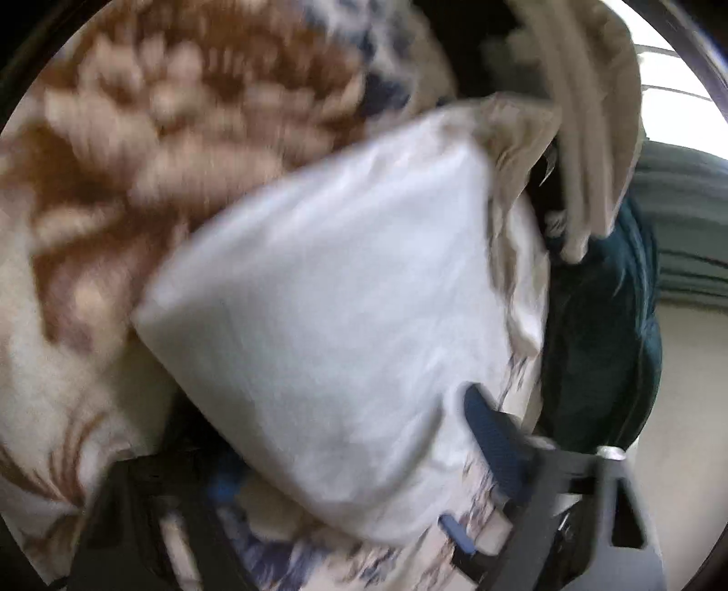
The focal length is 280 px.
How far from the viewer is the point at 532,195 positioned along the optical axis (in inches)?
9.57

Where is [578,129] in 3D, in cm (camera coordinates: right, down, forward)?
(19.3, -16.4, 16.6)

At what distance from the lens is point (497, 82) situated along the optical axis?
0.179 metres

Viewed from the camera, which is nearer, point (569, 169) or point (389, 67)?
point (389, 67)

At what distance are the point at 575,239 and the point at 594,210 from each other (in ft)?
0.139

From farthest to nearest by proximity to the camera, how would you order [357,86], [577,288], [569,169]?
[577,288] → [569,169] → [357,86]

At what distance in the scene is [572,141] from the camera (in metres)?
0.178

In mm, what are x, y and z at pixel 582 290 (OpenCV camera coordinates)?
(418, -30, 438)

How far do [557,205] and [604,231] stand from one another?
0.065 m

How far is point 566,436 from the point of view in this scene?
1.891ft

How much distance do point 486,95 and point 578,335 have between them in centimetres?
50.9

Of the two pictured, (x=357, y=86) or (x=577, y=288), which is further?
(x=577, y=288)

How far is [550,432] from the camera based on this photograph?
622 millimetres

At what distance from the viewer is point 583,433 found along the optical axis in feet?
1.749

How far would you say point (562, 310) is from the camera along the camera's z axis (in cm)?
48.0

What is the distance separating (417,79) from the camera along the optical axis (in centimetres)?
14.0

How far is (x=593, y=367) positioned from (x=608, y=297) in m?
0.169

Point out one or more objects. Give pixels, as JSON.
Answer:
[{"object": "white folded cloth", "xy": [328, 282]}]
